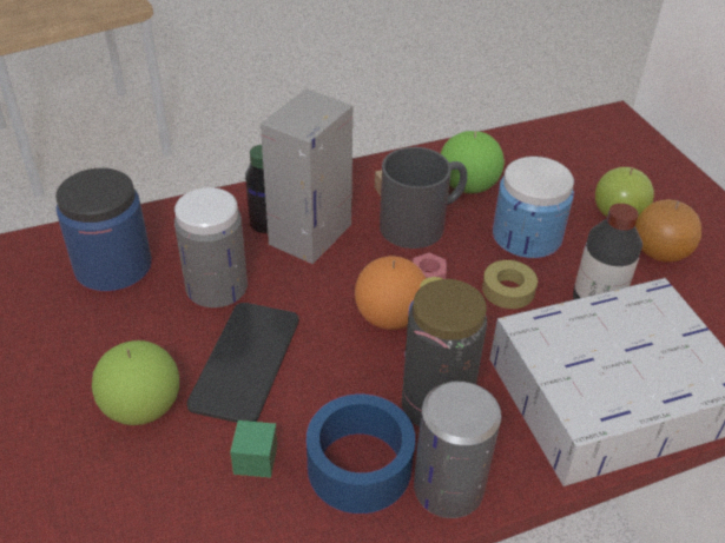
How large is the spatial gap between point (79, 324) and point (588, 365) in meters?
0.543

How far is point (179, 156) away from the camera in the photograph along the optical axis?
2503 mm

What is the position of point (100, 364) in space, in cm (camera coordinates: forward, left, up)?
(80.5, 24.8, -8.8)

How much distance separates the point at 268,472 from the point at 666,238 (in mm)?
533

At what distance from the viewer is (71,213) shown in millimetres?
891

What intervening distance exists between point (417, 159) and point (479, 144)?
88 millimetres

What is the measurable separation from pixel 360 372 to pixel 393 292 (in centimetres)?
9.2

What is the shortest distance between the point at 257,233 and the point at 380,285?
0.227 meters

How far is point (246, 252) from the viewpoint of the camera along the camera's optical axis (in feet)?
3.351

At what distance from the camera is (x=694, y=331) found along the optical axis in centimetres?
85.4

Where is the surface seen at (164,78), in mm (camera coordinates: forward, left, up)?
(2818, 661, 645)

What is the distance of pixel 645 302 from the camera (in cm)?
88.3

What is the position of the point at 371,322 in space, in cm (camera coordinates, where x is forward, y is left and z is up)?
(91.0, -1.0, -5.5)

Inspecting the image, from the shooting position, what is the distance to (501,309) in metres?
0.961

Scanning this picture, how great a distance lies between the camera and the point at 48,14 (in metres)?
2.157

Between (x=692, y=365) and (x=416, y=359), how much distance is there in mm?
277

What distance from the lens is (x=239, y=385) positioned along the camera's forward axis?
0.863m

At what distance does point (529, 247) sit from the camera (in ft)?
3.304
